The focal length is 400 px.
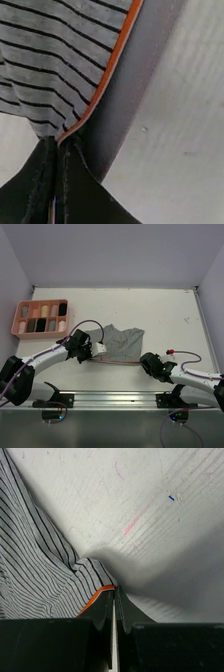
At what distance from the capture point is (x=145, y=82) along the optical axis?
0.498 feet

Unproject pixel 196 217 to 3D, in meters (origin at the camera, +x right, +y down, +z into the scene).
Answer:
(0.036, 0.044, 0.177)

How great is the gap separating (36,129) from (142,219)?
0.06 m

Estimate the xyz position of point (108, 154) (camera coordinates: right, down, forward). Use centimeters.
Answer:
(-0.2, 1.7, 16.3)

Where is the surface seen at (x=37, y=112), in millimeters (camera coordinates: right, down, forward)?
(-29, 0, 156)

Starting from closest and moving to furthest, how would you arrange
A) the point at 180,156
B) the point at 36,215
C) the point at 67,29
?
the point at 36,215 → the point at 67,29 → the point at 180,156

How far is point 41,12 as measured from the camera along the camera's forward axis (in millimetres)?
142

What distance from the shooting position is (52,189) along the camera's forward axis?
0.10m

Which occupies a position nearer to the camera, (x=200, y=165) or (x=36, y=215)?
(x=36, y=215)

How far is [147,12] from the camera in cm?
14.2

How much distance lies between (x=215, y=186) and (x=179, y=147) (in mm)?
24

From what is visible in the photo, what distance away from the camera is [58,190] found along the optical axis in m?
0.10

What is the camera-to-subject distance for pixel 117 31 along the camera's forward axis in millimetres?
144

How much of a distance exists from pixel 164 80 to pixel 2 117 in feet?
0.21

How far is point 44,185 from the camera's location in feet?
0.32

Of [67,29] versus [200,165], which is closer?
[67,29]

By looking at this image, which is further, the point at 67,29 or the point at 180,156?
the point at 180,156

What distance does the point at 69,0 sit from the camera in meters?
0.14

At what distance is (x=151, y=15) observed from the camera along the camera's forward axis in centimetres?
14.3

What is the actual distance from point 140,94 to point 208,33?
0.110ft

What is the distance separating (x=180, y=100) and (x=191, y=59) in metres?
0.02

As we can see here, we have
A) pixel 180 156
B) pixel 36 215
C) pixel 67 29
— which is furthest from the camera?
pixel 180 156

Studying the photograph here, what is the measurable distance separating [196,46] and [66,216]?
8.9 centimetres
